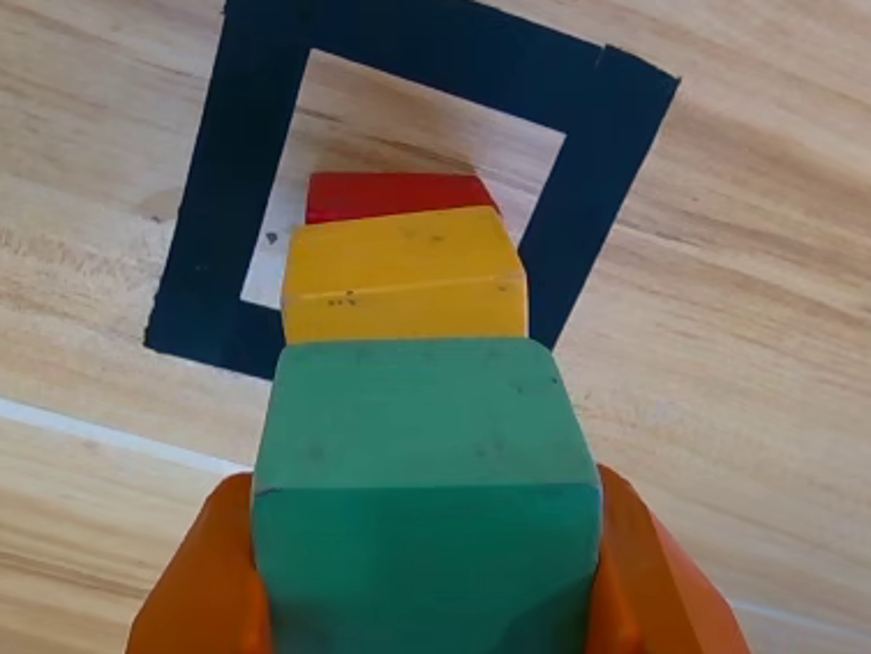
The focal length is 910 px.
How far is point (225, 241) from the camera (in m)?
0.23
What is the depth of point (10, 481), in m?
0.26
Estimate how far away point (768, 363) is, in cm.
24.4
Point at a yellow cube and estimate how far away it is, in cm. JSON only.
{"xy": [440, 273], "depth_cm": 15.0}
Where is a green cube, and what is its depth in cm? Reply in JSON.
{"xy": [423, 481], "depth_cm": 10.9}
